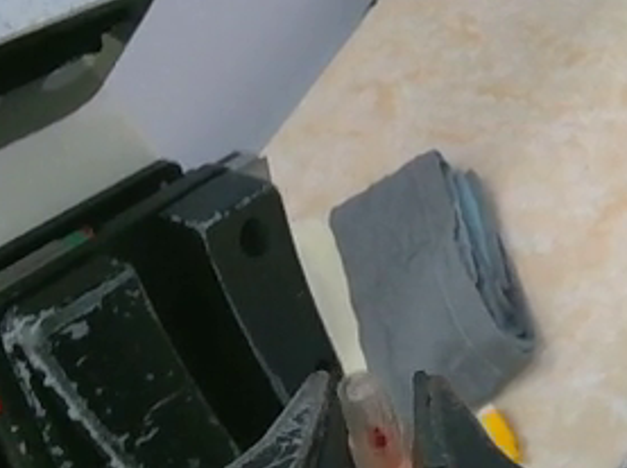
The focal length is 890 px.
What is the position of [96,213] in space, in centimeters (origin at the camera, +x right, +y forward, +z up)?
(-4.1, 17.3, 0.4)

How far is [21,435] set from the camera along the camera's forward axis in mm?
156

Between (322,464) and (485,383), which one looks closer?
(322,464)

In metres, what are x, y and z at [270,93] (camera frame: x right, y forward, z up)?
(-0.042, 0.920, 0.142)

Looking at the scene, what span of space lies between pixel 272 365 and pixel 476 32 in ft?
2.152

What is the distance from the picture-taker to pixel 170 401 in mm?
156

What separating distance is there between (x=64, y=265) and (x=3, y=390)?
23mm

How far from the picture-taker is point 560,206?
60.4 centimetres

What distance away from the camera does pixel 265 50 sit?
905 mm

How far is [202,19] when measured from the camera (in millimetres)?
855

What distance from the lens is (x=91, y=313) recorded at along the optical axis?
0.486 ft

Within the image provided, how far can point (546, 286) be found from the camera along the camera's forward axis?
22.42 inches

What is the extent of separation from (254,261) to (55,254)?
0.035 m

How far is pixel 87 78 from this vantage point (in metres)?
0.157

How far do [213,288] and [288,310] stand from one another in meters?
0.016

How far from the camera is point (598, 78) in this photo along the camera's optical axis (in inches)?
25.99

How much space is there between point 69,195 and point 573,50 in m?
0.596

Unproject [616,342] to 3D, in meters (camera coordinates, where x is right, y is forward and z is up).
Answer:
(0.183, 0.517, -0.065)

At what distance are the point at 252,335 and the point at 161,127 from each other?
704mm
